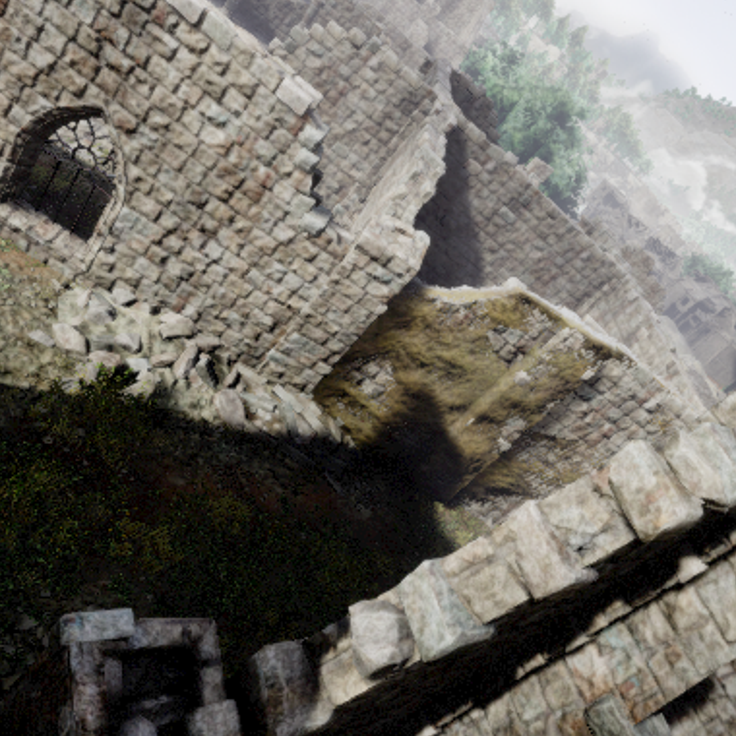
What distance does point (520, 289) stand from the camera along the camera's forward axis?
523 inches

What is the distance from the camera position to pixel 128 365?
1295 cm

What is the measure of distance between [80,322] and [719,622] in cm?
1235

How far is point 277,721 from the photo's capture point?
5.31 meters

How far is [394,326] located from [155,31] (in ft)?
22.9

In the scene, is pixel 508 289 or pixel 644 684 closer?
pixel 644 684

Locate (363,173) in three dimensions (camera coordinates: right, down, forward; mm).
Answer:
(-41, -6790, 21933)

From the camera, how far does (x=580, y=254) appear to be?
2267 cm

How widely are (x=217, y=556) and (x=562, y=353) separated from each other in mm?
8256

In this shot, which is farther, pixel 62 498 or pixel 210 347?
pixel 210 347

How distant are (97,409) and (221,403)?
8.88 ft

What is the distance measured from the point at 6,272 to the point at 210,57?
592 centimetres

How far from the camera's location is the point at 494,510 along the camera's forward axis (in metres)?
17.1

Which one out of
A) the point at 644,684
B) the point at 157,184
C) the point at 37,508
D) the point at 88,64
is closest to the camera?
the point at 644,684

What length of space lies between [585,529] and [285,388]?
1082 cm

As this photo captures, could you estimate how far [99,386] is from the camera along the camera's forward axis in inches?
466

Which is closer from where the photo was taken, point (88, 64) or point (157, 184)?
point (88, 64)

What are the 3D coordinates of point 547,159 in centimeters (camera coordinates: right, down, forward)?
(1567, -1809, 5220)

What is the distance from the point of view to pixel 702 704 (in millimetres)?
13788

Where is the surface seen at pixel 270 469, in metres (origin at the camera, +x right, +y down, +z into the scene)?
(-2.01, 2.19, 13.80)

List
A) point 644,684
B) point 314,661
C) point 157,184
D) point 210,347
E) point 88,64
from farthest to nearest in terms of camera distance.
point 210,347, point 157,184, point 88,64, point 644,684, point 314,661

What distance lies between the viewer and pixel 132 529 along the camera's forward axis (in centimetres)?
1065

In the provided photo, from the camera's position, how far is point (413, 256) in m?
13.1
